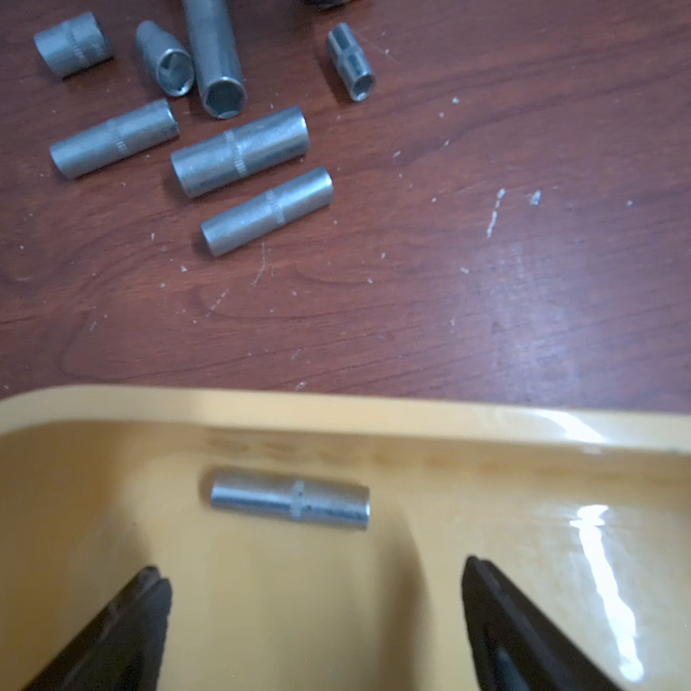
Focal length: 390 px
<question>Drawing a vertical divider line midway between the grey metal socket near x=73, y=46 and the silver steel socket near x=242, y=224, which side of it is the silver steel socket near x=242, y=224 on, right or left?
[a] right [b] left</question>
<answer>[a] right</answer>
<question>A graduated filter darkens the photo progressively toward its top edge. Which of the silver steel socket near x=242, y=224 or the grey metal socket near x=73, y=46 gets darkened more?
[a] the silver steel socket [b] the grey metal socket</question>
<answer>[b] the grey metal socket</answer>
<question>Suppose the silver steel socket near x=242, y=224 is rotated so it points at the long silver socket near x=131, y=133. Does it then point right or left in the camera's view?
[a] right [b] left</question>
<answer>[b] left</answer>
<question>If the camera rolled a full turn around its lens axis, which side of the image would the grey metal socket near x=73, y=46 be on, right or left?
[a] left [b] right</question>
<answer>[a] left</answer>
